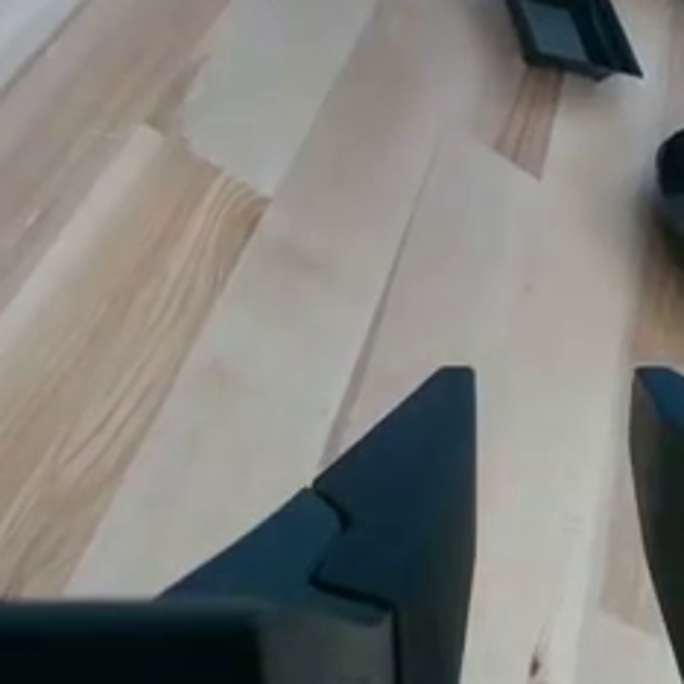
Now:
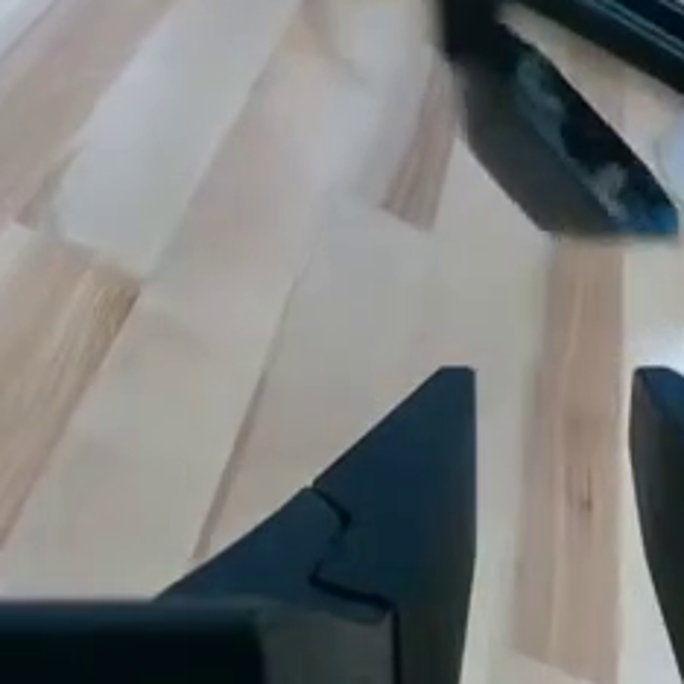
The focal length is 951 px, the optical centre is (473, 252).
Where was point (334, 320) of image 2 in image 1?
[447, 259]
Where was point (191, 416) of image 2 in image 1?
[312, 344]
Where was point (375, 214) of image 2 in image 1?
[488, 155]
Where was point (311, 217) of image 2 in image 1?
[426, 151]
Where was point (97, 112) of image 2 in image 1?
[225, 18]
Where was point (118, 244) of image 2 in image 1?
[244, 159]
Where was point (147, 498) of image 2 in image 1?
[270, 424]
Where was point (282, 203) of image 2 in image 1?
[399, 132]
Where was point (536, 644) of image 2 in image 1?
[625, 605]
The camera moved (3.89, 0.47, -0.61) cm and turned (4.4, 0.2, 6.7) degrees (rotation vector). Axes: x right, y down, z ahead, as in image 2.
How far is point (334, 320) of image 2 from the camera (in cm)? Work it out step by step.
Match in image 1: (447, 259)
Lens distortion: small
With the camera's turn undone = (447, 259) rotated by (-4.4, -0.2, -6.7) degrees = (449, 335)
Parallax in x = 449 - 334 = 115 px
Pixels from centre = 449 - 473 = -24 px
Depth = (focal length · move right - pixels from centre · move ahead) / parallax = (951 · 3.89 - (-24) · (-0.61)) / 115 = (3699.39 - 14.64) / 115 = 3684.75 / 115 = 32.0 cm
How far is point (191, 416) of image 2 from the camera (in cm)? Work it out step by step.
Match in image 1: (312, 344)
Lens distortion: small
With the camera's turn undone = (312, 344) rotated by (-4.4, -0.2, -6.7) degrees = (323, 437)
Parallax in x = 323 - 191 = 132 px
Pixels from centre = 323 - 473 = -150 px
Depth = (focal length · move right - pixels from centre · move ahead) / parallax = (951 · 3.89 - (-150) · (-0.61)) / 132 = (3699.39 - 91.5) / 132 = 3607.89 / 132 = 27.3 cm
